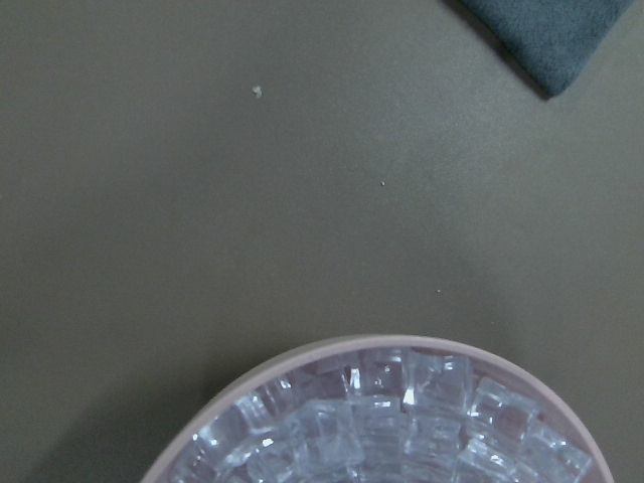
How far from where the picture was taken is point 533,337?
0.284 metres

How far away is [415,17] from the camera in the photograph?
0.264 meters

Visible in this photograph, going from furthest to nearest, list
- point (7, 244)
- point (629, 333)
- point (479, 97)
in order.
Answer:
1. point (629, 333)
2. point (479, 97)
3. point (7, 244)

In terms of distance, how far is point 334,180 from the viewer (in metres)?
0.257

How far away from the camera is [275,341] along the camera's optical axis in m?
0.252

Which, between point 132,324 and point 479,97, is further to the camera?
point 479,97

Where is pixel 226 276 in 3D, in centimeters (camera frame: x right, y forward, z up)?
(-5.1, 24.6, -1.9)

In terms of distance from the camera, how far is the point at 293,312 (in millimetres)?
254

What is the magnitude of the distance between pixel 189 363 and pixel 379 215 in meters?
0.130

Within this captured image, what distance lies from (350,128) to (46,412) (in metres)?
0.214

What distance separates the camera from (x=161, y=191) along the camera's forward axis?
9.42 inches

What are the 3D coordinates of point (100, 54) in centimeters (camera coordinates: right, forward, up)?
(-11.2, 23.2, 9.3)

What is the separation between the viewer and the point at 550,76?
0.271 m

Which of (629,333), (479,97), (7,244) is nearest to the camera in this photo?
(7,244)

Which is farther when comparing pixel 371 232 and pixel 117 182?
pixel 371 232

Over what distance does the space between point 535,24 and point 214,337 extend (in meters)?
0.251

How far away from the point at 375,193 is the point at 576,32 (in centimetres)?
15.4

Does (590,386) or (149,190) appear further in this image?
(590,386)

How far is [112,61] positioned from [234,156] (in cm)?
7.6

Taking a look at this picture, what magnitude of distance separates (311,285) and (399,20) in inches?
6.18

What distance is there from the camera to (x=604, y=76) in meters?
0.290

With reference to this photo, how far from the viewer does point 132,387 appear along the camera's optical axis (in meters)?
0.239

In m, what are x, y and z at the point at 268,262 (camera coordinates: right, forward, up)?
(-0.030, 0.251, -0.012)
